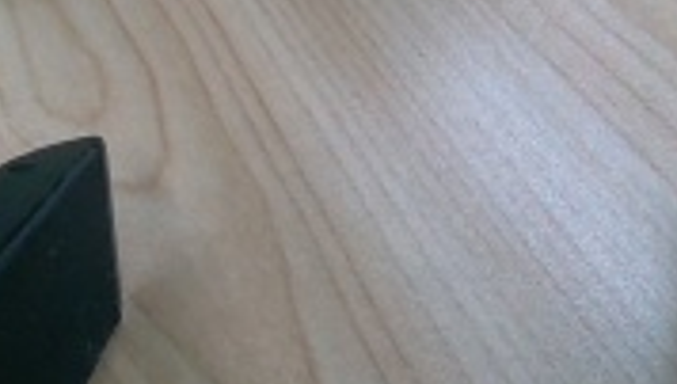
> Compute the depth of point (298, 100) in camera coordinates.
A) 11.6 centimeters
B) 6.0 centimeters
A
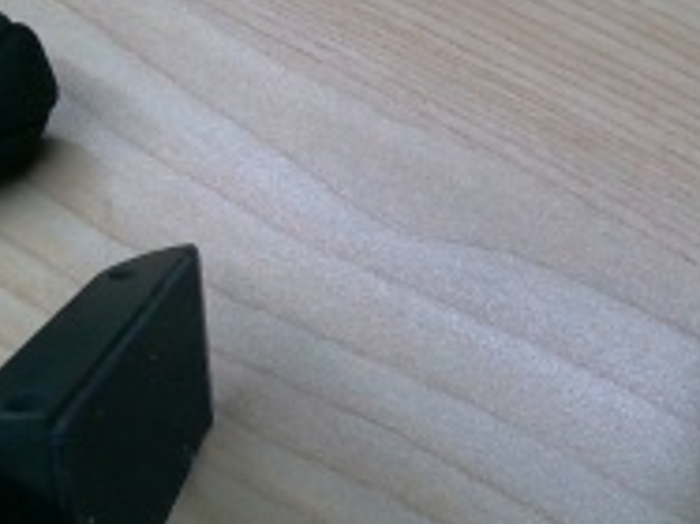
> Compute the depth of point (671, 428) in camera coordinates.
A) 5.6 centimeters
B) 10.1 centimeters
B
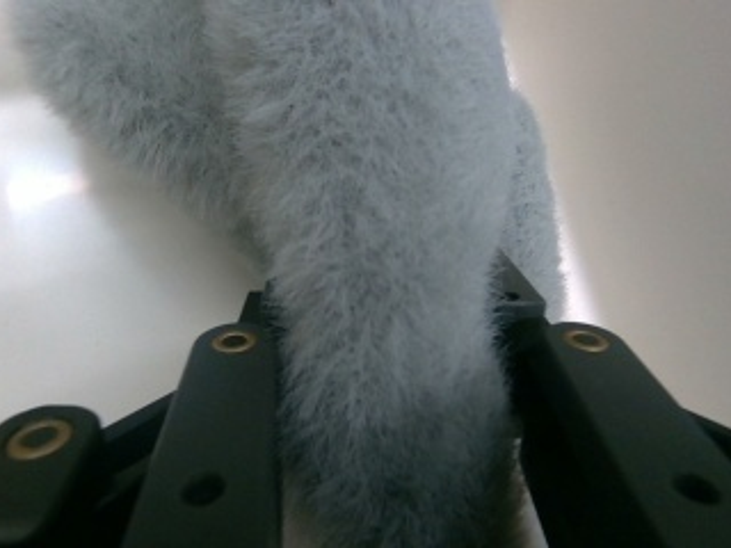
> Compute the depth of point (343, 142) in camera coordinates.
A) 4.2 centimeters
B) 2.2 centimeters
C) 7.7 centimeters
C
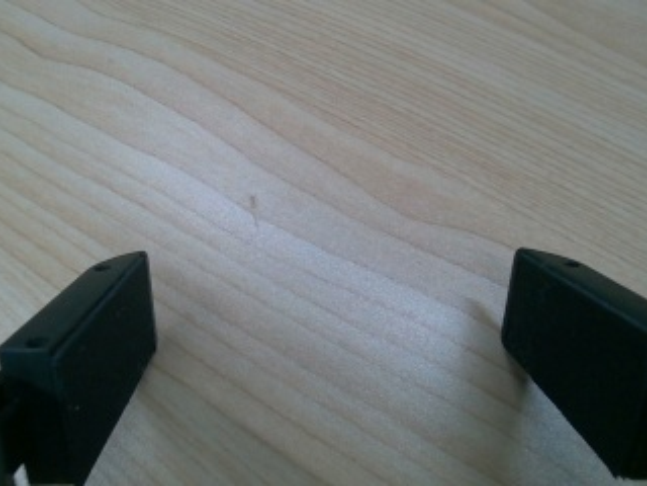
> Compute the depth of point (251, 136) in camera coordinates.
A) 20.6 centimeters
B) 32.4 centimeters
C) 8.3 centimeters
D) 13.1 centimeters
D
